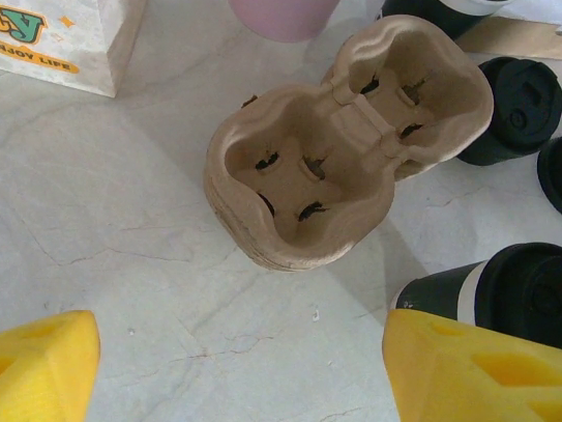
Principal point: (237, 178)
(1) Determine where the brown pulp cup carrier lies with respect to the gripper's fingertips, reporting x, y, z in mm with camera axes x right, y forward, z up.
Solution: 71, 173, 59
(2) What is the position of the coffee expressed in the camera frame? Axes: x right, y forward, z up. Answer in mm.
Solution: 143, 202, -57
